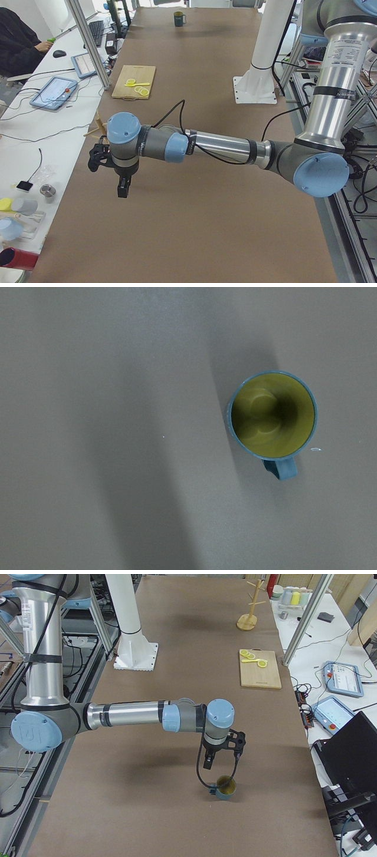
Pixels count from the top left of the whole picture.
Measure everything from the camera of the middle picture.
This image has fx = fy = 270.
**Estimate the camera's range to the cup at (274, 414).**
346 mm

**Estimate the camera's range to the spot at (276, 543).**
351 mm

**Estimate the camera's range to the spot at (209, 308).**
347 mm

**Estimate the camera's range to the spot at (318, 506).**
348 mm

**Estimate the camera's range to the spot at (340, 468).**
346 mm

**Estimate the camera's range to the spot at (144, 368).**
353 mm

